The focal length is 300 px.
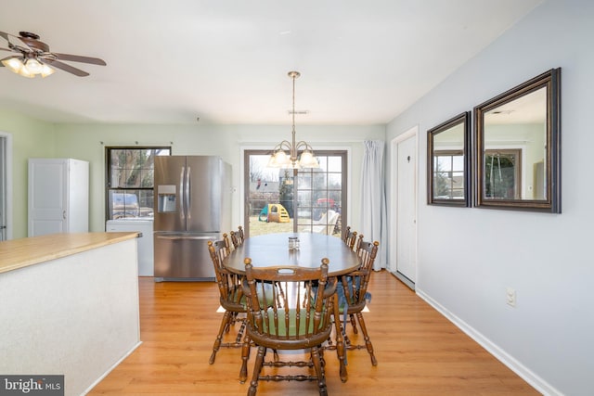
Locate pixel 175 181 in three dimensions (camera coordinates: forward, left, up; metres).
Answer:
(4.32, 1.73, 0.24)

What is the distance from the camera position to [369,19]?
6.81 ft

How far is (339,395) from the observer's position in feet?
6.22

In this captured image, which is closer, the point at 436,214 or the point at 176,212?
the point at 436,214

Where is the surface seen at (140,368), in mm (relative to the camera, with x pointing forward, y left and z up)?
(2172, 1123, -1227)

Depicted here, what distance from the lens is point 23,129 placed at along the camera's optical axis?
4492mm

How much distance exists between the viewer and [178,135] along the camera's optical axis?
508cm

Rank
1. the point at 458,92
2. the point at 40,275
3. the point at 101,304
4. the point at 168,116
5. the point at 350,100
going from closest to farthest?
the point at 40,275 < the point at 101,304 < the point at 458,92 < the point at 350,100 < the point at 168,116

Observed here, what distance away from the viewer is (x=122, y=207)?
5.09 metres

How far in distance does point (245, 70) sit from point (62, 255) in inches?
83.7

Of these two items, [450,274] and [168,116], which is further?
[168,116]

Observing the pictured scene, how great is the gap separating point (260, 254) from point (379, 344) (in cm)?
124

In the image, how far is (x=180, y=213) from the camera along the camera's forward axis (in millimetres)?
4328

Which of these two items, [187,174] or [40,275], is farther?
[187,174]

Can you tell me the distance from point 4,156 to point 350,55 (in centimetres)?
489

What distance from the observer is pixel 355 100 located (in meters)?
3.81

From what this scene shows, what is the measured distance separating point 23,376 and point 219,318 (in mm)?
1709

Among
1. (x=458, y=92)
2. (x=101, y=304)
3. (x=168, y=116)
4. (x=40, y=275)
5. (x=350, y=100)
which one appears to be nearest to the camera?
(x=40, y=275)

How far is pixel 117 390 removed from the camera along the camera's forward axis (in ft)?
6.32

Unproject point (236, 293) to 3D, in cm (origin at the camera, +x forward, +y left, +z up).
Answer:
(233, 47, -74)

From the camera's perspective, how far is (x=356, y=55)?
2.60 meters

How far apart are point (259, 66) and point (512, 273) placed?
2.67 m

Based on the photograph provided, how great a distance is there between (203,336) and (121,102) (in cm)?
310
